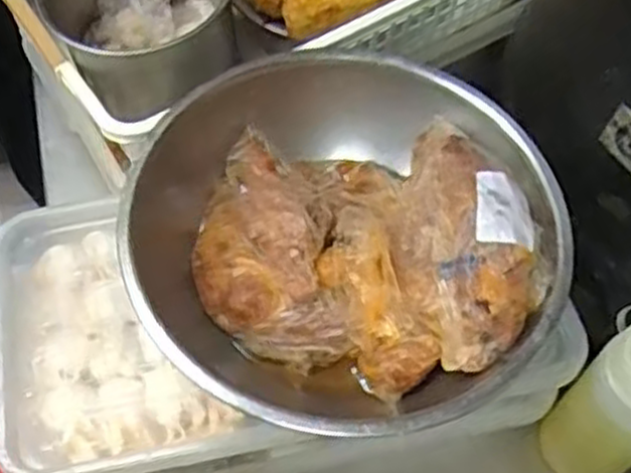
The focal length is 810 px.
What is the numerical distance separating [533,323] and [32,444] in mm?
256

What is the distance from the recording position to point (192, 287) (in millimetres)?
443

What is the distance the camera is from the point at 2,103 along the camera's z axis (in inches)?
38.18

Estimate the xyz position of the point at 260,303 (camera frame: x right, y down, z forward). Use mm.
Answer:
(-28, 34, 415)

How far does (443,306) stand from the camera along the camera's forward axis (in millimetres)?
397

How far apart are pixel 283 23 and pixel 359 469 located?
298mm

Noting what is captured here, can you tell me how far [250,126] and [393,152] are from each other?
0.09m

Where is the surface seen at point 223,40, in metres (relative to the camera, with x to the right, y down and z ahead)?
(-0.063, -0.135, 0.551)

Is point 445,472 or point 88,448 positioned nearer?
point 88,448

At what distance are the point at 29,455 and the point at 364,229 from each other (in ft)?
0.67

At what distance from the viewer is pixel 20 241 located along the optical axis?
47.4 cm

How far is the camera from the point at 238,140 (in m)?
0.46

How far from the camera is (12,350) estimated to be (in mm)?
435

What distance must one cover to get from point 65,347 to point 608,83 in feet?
1.04

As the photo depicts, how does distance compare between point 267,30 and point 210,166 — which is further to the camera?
point 267,30

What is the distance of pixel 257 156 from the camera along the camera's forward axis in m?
0.46

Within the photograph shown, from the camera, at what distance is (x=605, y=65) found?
0.41m

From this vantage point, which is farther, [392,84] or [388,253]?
[392,84]

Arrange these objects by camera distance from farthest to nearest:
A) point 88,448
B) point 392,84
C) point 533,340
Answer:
point 392,84
point 88,448
point 533,340

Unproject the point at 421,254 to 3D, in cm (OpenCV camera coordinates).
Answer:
(5.2, 0.9, 41.0)

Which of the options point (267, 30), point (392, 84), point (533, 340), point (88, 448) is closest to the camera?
point (533, 340)

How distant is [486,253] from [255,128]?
0.15m

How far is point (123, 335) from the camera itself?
1.466 ft
